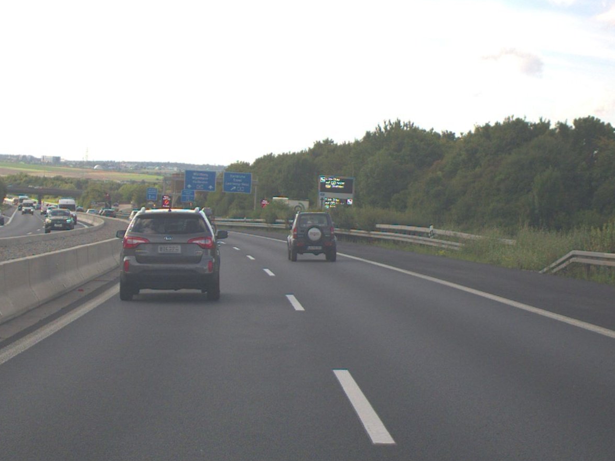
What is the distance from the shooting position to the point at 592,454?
11.7 m

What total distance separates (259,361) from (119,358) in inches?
59.3

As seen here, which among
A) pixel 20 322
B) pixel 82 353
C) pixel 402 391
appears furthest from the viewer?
pixel 20 322

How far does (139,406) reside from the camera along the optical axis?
46.9 ft

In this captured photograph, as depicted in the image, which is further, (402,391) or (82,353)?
(82,353)

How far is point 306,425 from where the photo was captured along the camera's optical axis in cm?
1327

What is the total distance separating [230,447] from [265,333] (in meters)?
11.5

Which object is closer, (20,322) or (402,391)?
(402,391)

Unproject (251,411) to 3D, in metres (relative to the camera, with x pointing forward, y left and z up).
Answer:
(14.29, 0.44, -1.43)

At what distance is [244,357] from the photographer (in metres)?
19.6

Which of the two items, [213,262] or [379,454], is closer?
[379,454]

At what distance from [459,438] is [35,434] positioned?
2.99 metres

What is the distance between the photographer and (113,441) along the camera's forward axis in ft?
40.3

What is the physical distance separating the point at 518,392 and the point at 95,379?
402 centimetres

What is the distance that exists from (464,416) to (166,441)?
2.85m

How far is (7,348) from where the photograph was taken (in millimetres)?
20752

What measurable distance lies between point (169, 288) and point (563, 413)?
1795cm

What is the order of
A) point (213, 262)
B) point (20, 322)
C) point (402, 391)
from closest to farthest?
point (402, 391)
point (20, 322)
point (213, 262)

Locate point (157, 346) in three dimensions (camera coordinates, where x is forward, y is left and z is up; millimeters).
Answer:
(21251, 1783, -1369)

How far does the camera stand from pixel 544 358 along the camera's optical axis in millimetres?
19573

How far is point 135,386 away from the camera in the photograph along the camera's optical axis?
53.2 ft

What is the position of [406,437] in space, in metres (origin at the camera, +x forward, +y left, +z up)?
(12.64, -0.70, -1.44)

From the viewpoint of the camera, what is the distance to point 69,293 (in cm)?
3370
